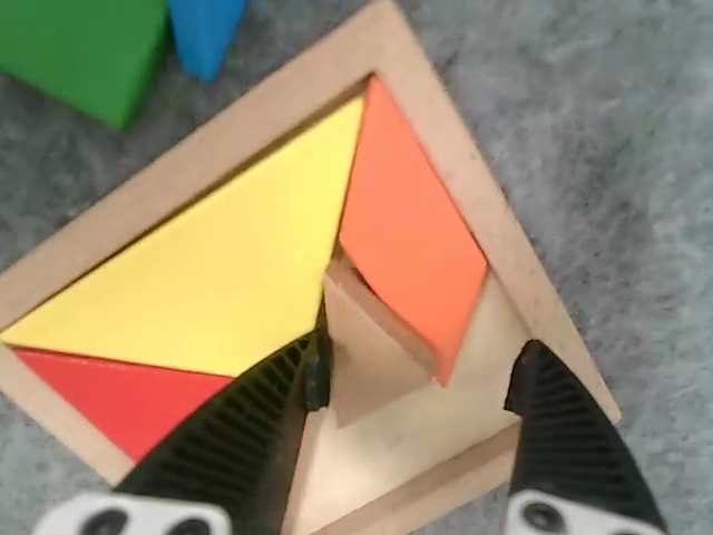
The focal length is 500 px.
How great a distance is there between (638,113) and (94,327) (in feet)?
0.432

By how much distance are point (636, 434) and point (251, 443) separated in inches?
4.76

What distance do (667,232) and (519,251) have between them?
1.71 inches

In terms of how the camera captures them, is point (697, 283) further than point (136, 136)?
Yes

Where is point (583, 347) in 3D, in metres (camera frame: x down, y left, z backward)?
(0.020, -0.054, -0.127)

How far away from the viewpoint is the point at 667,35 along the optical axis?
110mm

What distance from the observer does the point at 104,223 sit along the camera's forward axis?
4.08 inches

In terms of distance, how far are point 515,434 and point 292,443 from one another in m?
0.070

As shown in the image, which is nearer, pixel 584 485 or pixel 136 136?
pixel 584 485

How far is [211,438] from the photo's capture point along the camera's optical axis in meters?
0.088

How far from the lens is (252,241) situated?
0.353ft

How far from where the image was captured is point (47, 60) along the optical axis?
90 mm

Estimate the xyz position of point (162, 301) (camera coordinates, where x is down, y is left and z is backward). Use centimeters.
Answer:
(0.7, 4.5, -11.1)

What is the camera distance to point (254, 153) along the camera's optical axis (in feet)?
0.333

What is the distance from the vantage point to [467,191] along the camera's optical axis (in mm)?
108

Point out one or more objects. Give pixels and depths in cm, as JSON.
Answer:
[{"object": "large yellow triangle", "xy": [223, 279], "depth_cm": 11.0}, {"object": "square wooden tray", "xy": [267, 106], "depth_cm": 9.8}]

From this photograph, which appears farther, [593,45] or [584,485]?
[593,45]

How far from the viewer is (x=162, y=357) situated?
0.379 feet
